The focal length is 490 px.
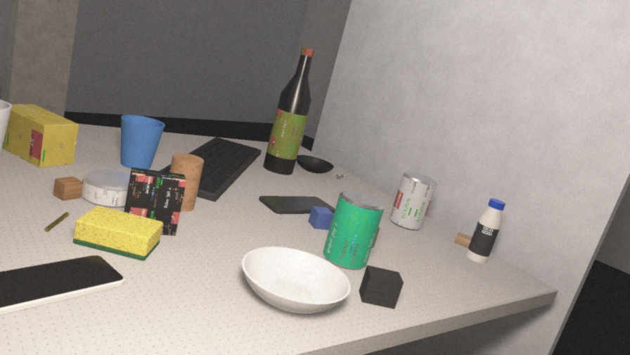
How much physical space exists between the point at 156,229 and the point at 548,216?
0.78 meters

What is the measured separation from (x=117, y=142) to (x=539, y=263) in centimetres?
94.3

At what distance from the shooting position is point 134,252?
2.079 feet

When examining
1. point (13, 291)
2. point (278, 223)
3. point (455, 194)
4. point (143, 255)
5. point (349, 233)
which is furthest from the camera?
point (455, 194)

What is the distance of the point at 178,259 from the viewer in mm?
666

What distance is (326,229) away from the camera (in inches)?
36.13

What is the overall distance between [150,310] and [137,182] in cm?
20.8

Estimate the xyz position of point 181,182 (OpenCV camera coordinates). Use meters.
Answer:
(-0.191, 0.007, 0.704)

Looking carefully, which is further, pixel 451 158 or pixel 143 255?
pixel 451 158

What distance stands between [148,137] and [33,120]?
0.19m

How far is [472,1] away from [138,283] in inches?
38.98

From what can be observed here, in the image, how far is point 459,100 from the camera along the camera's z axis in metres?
1.19

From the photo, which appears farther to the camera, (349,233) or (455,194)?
(455,194)

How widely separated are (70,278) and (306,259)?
30.2 cm

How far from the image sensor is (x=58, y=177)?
0.82m

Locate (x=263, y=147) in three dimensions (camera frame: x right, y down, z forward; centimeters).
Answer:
(-14.8, -8.5, 140.9)

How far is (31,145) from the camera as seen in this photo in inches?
33.14

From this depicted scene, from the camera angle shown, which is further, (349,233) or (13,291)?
(349,233)

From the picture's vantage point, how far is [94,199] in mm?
753

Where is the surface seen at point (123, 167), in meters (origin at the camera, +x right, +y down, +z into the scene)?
(-0.368, -0.018, 0.948)

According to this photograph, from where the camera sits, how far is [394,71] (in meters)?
1.35

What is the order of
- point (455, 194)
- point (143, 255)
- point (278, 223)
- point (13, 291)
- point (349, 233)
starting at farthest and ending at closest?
point (455, 194)
point (278, 223)
point (349, 233)
point (143, 255)
point (13, 291)

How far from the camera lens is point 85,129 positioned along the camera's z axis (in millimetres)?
1119
